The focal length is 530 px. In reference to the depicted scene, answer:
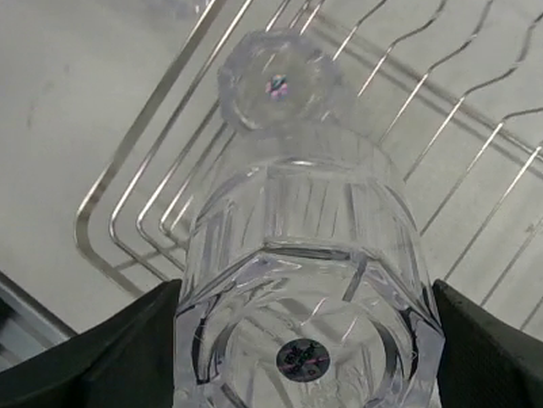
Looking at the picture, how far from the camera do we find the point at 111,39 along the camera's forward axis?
1.439 feet

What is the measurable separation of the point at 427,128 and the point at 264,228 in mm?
286

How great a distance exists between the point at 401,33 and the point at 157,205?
0.744 feet

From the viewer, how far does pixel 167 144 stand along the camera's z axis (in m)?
0.425

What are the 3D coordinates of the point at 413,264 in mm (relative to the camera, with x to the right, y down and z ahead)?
(36, 15, 131)

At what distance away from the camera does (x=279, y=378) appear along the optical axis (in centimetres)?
12.6

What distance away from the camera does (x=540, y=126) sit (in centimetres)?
36.3

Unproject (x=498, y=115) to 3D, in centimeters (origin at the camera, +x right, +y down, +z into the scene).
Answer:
(16.2, -6.3, 37.0)

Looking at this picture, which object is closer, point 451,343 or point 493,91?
point 451,343

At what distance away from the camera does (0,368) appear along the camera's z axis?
443mm

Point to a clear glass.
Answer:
(301, 313)

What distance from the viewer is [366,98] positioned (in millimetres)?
392

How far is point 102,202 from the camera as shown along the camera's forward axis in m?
0.435

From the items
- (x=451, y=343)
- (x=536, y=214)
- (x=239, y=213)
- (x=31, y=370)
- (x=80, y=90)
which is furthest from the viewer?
(x=80, y=90)

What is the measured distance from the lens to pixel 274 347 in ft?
0.405

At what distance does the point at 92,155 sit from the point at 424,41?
0.895ft

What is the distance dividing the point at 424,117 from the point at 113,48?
0.252 m

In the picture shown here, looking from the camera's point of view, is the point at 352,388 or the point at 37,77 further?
the point at 37,77
